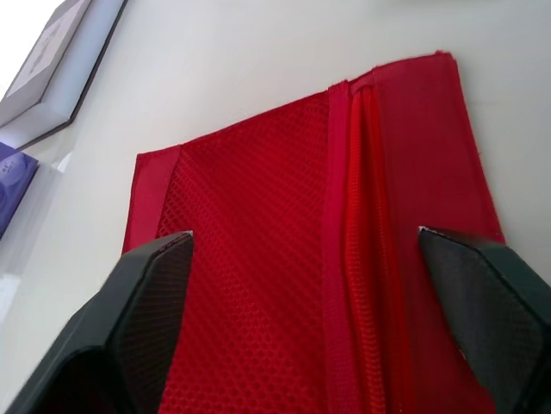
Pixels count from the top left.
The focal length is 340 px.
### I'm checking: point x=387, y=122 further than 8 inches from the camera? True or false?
false

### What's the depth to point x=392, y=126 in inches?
4.9

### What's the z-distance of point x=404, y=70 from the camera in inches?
5.3

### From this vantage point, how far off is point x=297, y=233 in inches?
5.0

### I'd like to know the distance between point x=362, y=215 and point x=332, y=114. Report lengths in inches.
2.1

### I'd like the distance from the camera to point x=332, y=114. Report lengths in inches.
5.7

